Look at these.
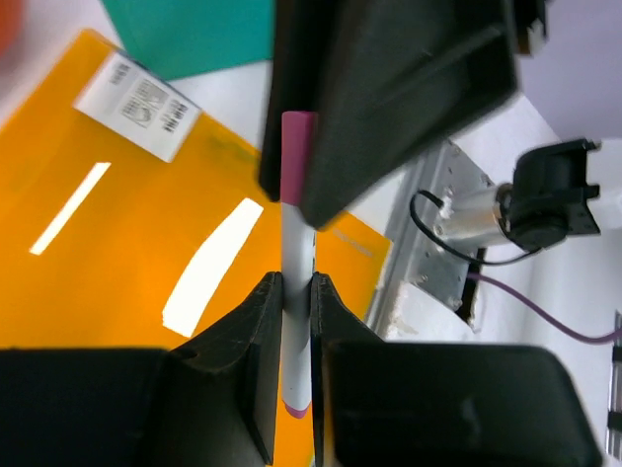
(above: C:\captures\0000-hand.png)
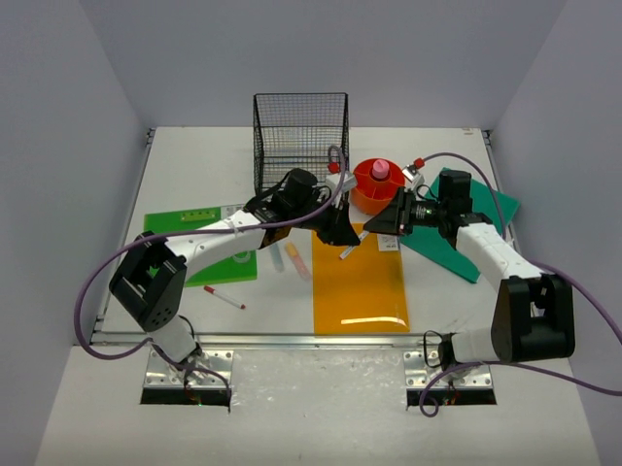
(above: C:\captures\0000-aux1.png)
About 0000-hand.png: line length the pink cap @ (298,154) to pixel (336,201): 2 centimeters
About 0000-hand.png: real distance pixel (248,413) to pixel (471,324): 45 centimeters
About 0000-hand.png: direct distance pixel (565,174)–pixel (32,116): 41 centimeters
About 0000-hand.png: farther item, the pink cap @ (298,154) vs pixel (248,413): The pink cap @ (298,154)
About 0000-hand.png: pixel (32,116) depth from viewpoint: 25 centimeters
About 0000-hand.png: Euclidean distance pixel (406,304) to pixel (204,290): 22 centimeters
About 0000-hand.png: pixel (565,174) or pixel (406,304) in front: Pixel (565,174)
